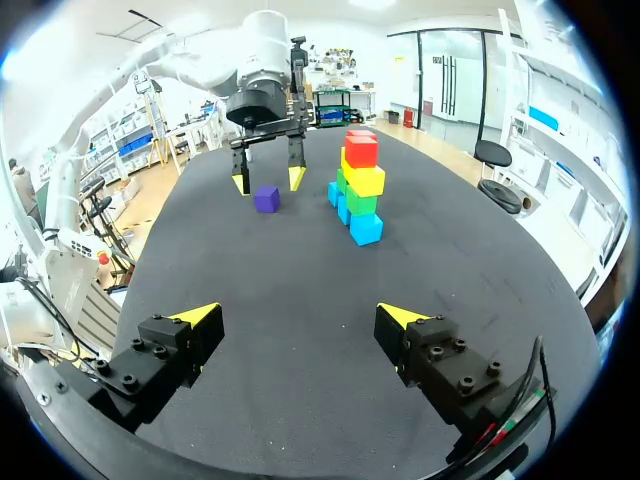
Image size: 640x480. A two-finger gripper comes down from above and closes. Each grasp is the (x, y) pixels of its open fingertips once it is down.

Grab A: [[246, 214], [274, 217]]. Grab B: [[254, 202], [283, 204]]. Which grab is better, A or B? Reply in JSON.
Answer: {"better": "B", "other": "misses"}

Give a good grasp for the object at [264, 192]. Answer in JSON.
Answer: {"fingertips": [[249, 213], [287, 196]]}

